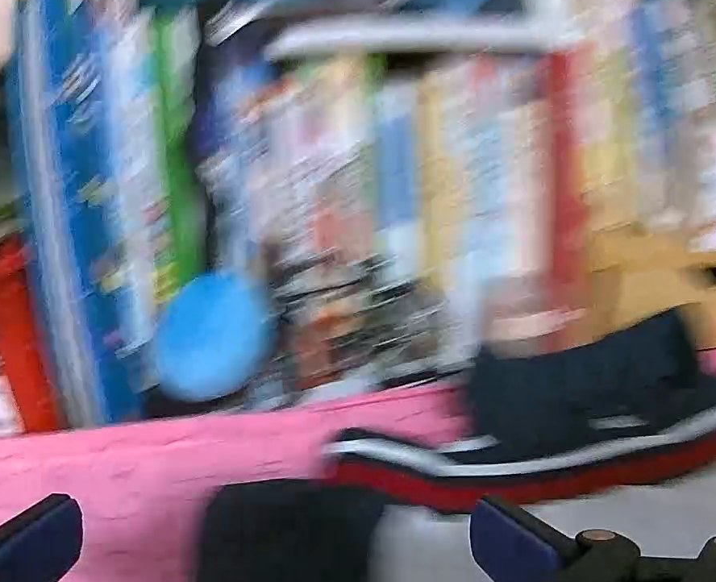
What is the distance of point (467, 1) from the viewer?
374 millimetres

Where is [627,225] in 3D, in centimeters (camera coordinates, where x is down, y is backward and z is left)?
(-5.9, -47.1, -22.7)

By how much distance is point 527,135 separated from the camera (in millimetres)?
402

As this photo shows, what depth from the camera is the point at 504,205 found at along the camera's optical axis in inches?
16.51

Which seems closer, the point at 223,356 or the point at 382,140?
the point at 223,356

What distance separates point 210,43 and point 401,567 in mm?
306

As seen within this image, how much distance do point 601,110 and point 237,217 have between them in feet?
0.966

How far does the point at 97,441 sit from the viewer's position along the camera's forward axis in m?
0.339

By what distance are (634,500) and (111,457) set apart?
294 millimetres

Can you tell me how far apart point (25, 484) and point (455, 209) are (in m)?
0.335

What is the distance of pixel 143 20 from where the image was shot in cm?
31.5

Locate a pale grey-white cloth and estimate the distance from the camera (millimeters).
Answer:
[686,504], 264 millimeters

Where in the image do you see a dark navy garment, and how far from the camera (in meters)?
(581, 391), 0.356 meters

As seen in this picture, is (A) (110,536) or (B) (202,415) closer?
(A) (110,536)

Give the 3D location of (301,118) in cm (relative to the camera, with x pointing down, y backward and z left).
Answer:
(-11.0, -37.3, 3.4)

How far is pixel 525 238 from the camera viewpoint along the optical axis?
1.396ft

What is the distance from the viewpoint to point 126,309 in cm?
35.5

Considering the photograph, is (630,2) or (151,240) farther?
(630,2)

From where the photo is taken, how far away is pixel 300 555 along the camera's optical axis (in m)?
0.247
